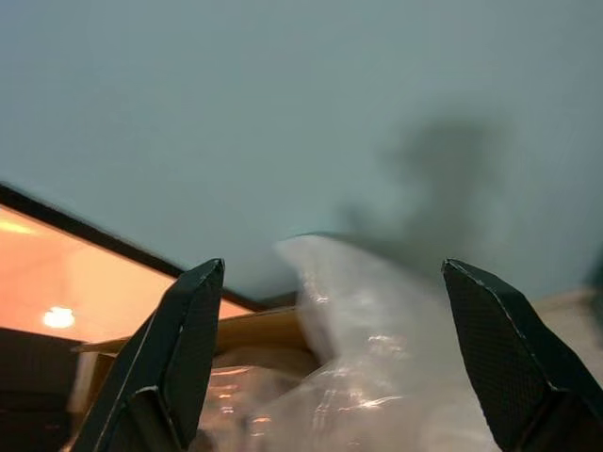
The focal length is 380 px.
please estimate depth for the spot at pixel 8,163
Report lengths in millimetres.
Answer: 239 mm.
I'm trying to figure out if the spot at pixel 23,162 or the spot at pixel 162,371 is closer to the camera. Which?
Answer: The spot at pixel 162,371.
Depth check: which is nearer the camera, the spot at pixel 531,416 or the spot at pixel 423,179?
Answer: The spot at pixel 531,416.
